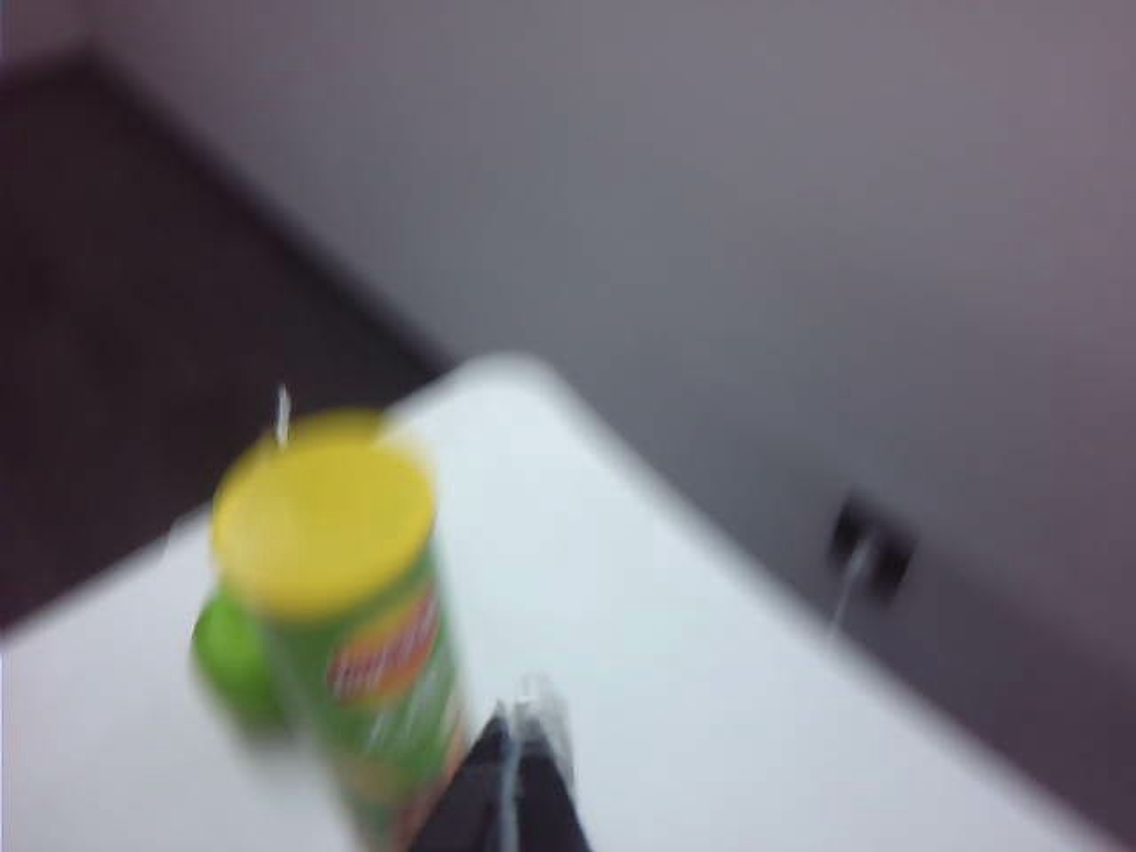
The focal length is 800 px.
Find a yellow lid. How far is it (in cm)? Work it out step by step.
Location: (322, 515)
Opposite edges: (222, 570), (418, 462)
Span in the image = √((418 − 222)² + (570 − 462)²) = 224 px
Actual span ≈ 6.9 cm
Depth = focal length × actual span / span in the image = 800 × 6.9 / 224 = 24.6 cm
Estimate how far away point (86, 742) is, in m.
0.422
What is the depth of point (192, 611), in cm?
48.1
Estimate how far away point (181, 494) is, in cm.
150.3
